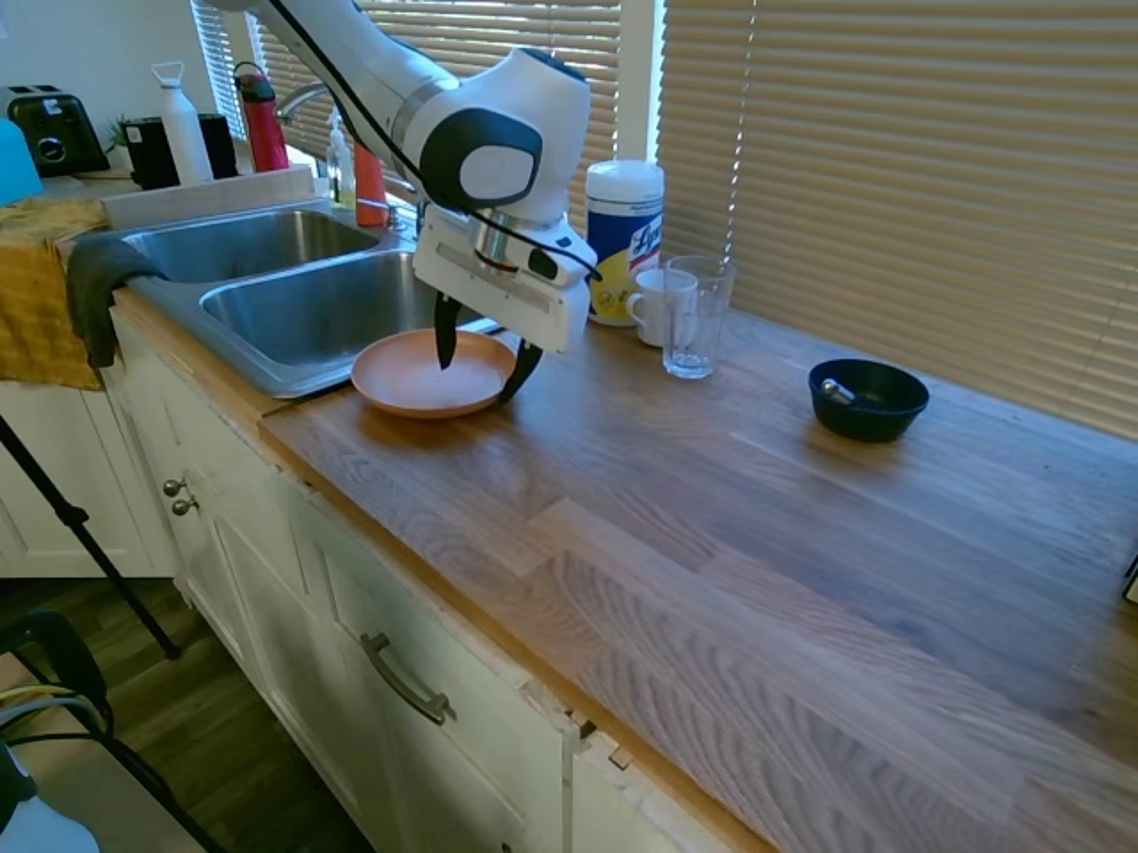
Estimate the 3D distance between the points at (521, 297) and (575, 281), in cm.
6.7
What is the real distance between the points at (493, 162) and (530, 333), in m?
0.19
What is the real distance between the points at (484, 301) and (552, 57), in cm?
23.7
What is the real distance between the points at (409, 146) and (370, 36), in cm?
10.3
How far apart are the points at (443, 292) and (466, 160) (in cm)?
22.6
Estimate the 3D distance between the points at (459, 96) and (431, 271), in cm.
22.8
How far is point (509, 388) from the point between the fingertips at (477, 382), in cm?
5.4
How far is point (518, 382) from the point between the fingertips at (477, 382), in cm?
6.4
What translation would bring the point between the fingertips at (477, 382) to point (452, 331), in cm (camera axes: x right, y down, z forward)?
-2.4, -5.5, -2.5
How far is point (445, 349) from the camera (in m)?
0.78
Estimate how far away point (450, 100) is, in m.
0.53
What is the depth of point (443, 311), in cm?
75.9
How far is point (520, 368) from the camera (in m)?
0.74
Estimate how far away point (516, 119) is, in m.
0.55
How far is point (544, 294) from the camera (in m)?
0.68
